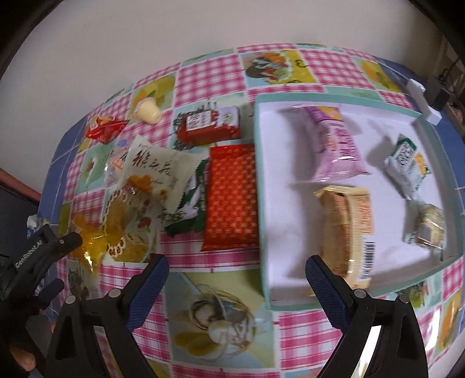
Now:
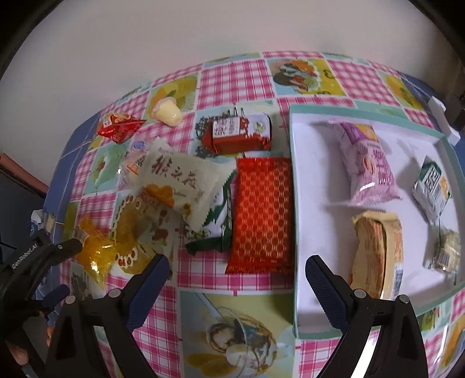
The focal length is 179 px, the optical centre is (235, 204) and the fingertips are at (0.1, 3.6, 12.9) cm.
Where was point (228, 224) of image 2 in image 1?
[201, 206]
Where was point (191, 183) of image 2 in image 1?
[166, 171]
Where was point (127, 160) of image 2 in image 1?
[112, 157]
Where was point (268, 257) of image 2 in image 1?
[238, 234]
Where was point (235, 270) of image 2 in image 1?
[210, 248]
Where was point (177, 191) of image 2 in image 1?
[155, 179]
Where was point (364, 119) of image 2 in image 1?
[332, 102]
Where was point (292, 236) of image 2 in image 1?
[259, 213]
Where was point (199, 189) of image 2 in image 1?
[174, 176]
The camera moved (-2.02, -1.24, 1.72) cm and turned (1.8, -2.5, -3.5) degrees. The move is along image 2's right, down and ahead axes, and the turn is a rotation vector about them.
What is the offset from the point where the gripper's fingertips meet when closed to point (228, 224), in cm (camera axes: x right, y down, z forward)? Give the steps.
Same point in image 1: (201, 206)
Lens distortion: small
With the camera's turn undone = (201, 206) rotated by (-1.8, 2.5, 3.5) degrees = (209, 210)
Shift in x = 209 - 228 = -19 px
Pixels from centre = 209 - 235 = -26 px
Depth = (focal length * move right - pixels from centre * move ahead) / shift = (179 * (-2.02) - (-26) * 1.72) / (-19) = (-361.58 - (-44.72)) / (-19) = -316.86 / (-19) = 16.7 cm
Right of the camera = (x - centre x) * depth / focal length = (228 - 235) * 16.7 / 179 = -0.7 cm
Down from the camera = (y - centre y) * depth / focal length = (224 - 204) * 16.7 / 179 = 1.9 cm
From the fingertips = (right, down, depth) - fingertips = (-0.7, 1.9, 16.7) - (0.1, 3.6, 12.9) = (-0.8, -1.7, 3.8) cm
If I closed now, would that point be between the fingertips? no
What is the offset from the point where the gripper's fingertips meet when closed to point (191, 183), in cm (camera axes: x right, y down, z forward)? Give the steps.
Same point in image 1: (166, 171)
Lens distortion: too large to triangulate
Estimated depth: about 15.4 cm
Right of the camera = (x - centre x) * depth / focal length = (191 - 235) * 15.4 / 179 = -3.8 cm
Down from the camera = (y - centre y) * depth / focal length = (183 - 204) * 15.4 / 179 = -1.8 cm
From the fingertips = (right, down, depth) - fingertips = (-3.8, -1.8, 15.4) - (0.1, 3.6, 12.9) = (-3.9, -5.4, 2.5) cm
If I closed now, would that point be between the fingertips? no
